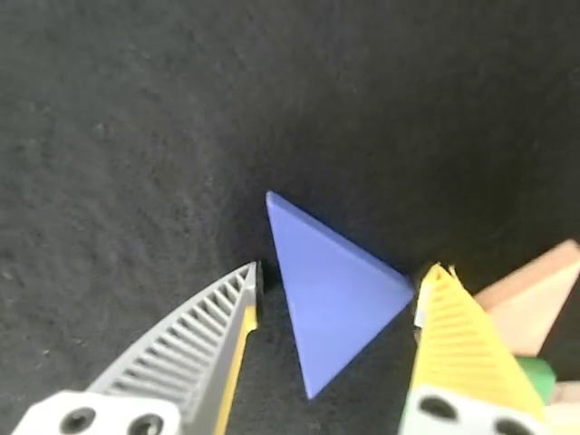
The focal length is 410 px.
- the violet triangle located at (331, 290) to point (190, 370) dist: 43 millimeters
- point (279, 329) z-depth: 121 millimeters
- the violet triangle located at (331, 290) range from camera: 111 millimeters
- farther from lens, point (190, 370) or point (120, 240): Point (120, 240)
- estimated depth of point (475, 86): 91 millimeters
- camera range to point (565, 242): 110 millimeters
- depth at point (108, 196): 102 millimeters
- point (407, 14) camera range: 84 millimeters
